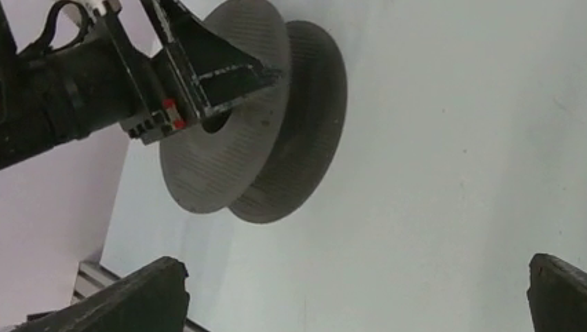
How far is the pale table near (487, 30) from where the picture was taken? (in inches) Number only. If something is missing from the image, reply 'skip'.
15.9

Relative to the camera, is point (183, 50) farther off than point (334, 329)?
no

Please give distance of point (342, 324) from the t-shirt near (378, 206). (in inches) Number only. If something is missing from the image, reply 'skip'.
skip

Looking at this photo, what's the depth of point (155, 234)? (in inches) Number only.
28.2

